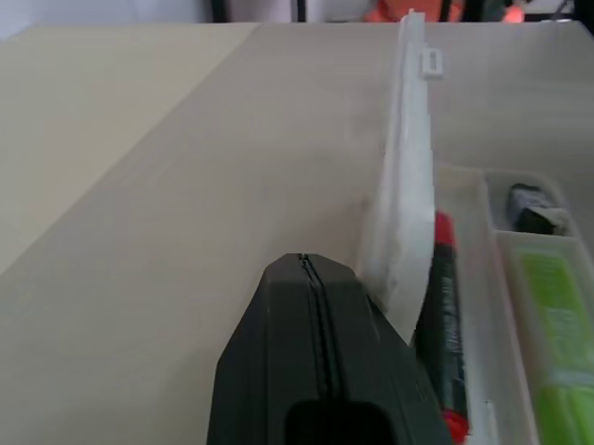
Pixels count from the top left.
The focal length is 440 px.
Is the pencil case @ (407, 183) farther from the camera than the red marker @ (441, 318), or is it the other way around? the red marker
Who is nearer to the camera, the point at (418, 287) or the green highlighter @ (569, 386)? the point at (418, 287)
The point at (423, 350) is how far from the camera (centimetres)? Roughly is fine. 16 centimeters
From where the camera is, is the point at (566, 441) the more distant one compared to the point at (517, 221)? no
how far away is the point at (354, 322) from the camera in this shot
[centimetres] Roughly is fine. 7 centimeters
Estimate how far from the lens the point at (560, 195) is. [centimetres] Roughly is fine. 26 centimeters
